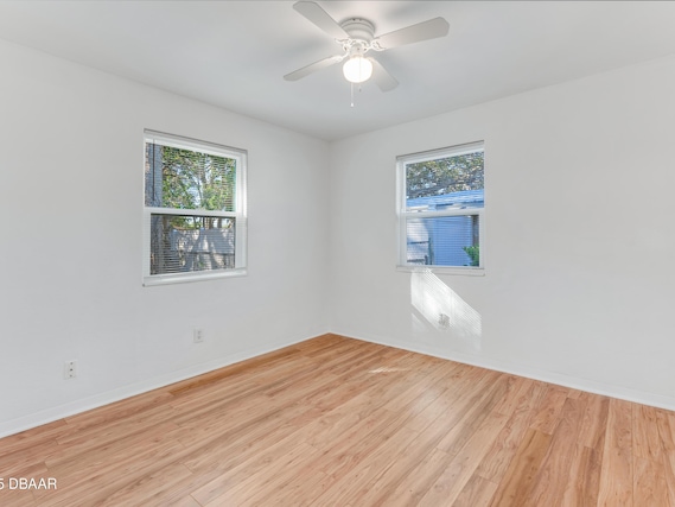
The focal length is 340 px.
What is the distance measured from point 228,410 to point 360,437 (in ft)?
3.22

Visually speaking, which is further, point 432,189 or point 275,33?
point 432,189

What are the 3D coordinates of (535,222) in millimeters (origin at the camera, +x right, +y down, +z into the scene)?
(1710, -266, 2940)

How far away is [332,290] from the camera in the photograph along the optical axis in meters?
4.45

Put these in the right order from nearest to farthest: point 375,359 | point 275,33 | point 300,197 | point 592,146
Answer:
point 275,33
point 592,146
point 375,359
point 300,197

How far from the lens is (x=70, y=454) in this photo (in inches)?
77.3

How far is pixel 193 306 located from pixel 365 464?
6.71 ft

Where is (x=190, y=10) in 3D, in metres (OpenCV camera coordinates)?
(-0.82, -1.35, 1.91)

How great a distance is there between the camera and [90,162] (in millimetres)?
2520

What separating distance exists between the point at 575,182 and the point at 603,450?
1.92 m

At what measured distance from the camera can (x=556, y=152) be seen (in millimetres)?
2824

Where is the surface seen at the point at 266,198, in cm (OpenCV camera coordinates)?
(-77, -59, 372)

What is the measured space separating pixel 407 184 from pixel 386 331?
1.70m

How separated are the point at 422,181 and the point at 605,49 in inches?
70.0

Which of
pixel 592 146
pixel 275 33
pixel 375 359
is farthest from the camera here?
pixel 375 359

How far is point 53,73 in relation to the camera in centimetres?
236

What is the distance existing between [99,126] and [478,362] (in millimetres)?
3756

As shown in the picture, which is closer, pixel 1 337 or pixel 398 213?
pixel 1 337

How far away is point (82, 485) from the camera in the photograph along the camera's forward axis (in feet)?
5.62

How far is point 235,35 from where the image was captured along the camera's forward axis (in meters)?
2.14

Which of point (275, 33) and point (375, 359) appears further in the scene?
point (375, 359)

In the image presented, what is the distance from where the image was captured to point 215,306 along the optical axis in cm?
328

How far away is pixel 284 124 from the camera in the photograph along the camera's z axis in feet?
12.3
